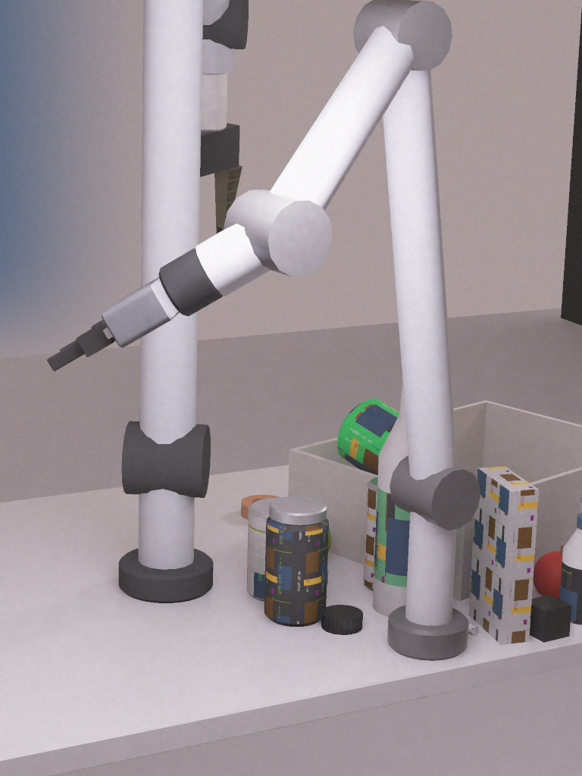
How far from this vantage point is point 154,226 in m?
1.925

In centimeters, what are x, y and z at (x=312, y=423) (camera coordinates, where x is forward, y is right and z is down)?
(584.5, 7.4, 12.4)

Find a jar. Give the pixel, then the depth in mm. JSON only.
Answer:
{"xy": [296, 561], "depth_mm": 1917}

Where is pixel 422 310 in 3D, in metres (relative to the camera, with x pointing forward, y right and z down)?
(1.760, 0.136, -0.081)

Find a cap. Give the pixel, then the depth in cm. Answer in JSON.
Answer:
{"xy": [342, 619], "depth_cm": 192.1}

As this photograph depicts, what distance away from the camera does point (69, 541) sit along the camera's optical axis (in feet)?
7.222

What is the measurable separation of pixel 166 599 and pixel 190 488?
13.6 centimetres

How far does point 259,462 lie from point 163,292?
3.894 metres

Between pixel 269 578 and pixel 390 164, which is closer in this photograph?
pixel 390 164

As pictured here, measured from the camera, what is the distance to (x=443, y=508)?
1818mm

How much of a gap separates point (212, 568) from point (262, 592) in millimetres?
73

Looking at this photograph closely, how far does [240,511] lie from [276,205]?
91.8cm

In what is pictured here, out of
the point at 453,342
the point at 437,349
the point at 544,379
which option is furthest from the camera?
the point at 453,342

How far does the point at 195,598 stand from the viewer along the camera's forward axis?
201.6 centimetres

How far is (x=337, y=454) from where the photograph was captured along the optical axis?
2269mm

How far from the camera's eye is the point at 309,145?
1555 millimetres

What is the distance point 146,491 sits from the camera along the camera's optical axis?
1.995 metres

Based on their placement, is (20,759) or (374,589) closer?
(20,759)

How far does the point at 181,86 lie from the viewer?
1889mm
